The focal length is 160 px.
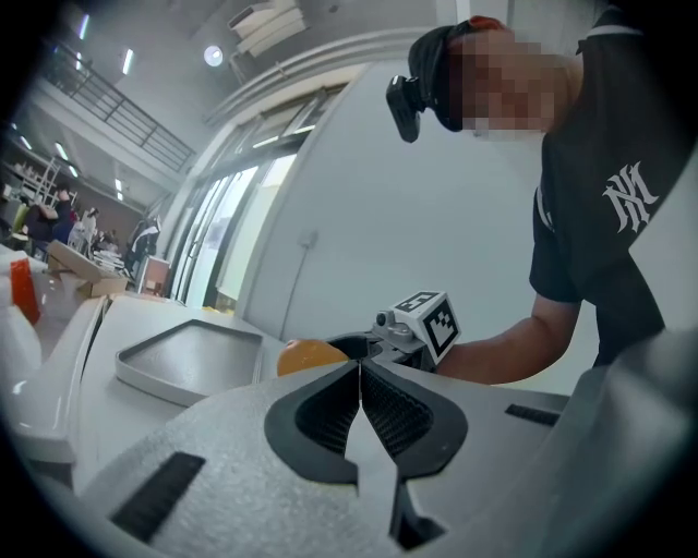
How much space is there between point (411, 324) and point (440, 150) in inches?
40.76

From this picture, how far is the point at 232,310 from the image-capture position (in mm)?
1245

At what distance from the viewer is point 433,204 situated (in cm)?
68.1

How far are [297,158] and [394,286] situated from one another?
1.089 m

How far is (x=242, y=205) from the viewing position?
1.468 meters

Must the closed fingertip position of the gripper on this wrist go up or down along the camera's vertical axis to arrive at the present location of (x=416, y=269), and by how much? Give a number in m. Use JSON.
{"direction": "up", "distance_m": 0.094}

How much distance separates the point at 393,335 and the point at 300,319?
0.643 metres

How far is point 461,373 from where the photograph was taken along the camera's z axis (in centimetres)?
19.1

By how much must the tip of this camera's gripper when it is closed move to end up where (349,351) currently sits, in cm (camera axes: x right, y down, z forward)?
(-1.1, 5.0, 11.4)

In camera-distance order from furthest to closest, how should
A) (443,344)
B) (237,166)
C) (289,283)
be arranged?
(237,166), (289,283), (443,344)

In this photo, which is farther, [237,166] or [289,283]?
[237,166]

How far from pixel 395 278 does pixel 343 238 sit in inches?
12.41

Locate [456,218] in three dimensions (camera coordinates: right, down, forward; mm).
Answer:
(470, -274, 639)

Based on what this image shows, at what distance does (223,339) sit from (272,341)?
0.205 meters

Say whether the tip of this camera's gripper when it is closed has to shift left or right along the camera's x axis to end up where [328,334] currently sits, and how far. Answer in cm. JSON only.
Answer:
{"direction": "left", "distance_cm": 10.8}

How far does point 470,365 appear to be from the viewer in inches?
7.52

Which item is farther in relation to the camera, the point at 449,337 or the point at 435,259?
the point at 435,259

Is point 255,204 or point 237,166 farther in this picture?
point 237,166

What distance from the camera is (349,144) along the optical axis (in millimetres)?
899

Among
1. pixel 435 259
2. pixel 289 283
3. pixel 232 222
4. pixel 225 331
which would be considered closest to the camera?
pixel 225 331

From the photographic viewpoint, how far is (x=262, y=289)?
85.4 cm

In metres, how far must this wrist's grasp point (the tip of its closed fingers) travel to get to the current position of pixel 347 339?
0.124

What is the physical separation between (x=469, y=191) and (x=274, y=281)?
1101 mm

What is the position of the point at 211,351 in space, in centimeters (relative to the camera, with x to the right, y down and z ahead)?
(-37.6, 19.3, 34.1)

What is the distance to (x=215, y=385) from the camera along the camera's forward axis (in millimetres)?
238

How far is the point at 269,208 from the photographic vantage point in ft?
3.053

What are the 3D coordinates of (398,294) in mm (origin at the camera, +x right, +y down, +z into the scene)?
(193, 63, 655)
